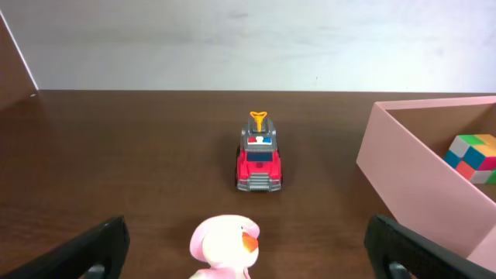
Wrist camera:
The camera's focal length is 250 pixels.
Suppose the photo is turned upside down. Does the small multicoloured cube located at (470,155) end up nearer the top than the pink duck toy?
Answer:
no
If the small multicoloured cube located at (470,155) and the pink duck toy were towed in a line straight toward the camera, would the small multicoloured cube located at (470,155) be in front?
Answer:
no
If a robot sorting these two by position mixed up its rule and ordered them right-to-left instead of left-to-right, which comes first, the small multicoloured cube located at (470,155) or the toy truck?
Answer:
the small multicoloured cube
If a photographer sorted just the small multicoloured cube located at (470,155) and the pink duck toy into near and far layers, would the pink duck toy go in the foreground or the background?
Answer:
the foreground
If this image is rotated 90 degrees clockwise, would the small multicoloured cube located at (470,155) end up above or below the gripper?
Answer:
below
